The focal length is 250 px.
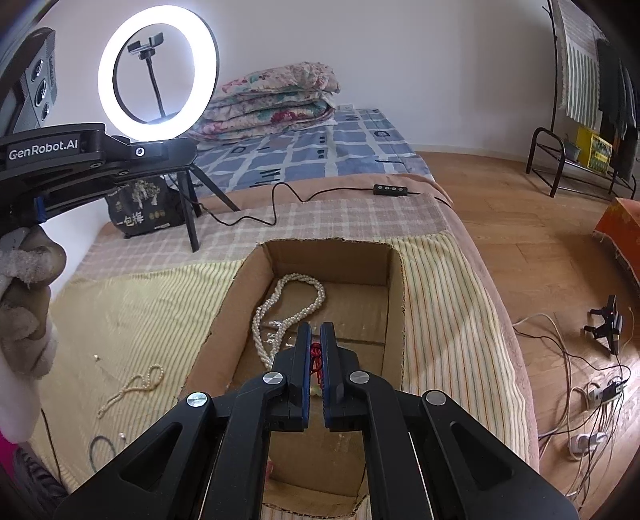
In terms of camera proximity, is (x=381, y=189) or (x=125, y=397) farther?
(x=381, y=189)

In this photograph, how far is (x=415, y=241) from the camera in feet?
1.108

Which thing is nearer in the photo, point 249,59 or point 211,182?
point 211,182

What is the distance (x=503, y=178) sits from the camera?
42.81 inches

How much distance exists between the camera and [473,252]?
13.12 inches

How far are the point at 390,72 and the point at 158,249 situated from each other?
148.3 cm

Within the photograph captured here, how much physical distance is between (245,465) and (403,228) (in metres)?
0.382

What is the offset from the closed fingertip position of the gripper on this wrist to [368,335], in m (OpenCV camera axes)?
(0.055, 0.036, 0.119)

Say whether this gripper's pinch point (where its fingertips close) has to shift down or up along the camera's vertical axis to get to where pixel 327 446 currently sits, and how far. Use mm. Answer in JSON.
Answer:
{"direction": "down", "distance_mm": 122}

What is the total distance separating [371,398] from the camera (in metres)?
0.066

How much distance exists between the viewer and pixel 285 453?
0.570 feet

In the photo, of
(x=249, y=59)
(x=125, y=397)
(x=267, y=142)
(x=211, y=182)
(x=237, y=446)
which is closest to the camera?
(x=237, y=446)

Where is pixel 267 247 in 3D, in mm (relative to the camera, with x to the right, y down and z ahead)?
(-58, -23, 297)

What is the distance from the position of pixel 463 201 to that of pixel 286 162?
2.683 ft

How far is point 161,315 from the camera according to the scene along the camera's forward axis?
1.044 feet

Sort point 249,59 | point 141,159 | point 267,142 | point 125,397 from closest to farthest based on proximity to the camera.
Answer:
point 141,159, point 125,397, point 267,142, point 249,59

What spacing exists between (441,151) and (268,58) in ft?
4.137

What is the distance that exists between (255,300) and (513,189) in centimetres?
145.9

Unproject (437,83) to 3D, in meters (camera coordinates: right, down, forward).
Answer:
(0.744, -1.113, 1.055)

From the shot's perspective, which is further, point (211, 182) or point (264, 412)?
point (211, 182)

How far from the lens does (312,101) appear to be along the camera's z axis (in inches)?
34.95

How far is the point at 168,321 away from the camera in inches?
12.12

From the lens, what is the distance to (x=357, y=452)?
16.6 cm

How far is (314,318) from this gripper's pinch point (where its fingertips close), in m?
0.146

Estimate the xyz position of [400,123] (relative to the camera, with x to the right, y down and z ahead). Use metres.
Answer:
(0.542, -0.900, 1.306)

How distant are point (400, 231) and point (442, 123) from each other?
1.412 meters

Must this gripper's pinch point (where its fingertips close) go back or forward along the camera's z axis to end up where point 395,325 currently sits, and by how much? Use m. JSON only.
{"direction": "forward", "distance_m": 0.086}
